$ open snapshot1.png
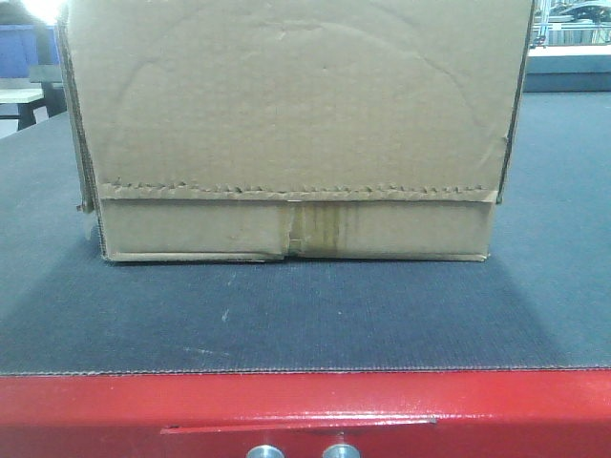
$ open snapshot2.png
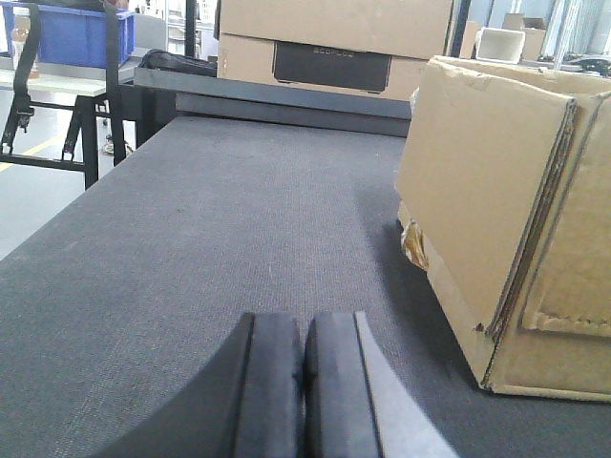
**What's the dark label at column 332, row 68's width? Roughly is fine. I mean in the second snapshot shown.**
Roughly 72 millimeters.

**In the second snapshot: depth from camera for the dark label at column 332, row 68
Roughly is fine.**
Roughly 966 millimeters.

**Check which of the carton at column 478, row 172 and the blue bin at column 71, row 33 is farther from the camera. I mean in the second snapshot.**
The blue bin.

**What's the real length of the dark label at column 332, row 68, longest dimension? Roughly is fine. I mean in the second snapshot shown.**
Roughly 237 millimeters.

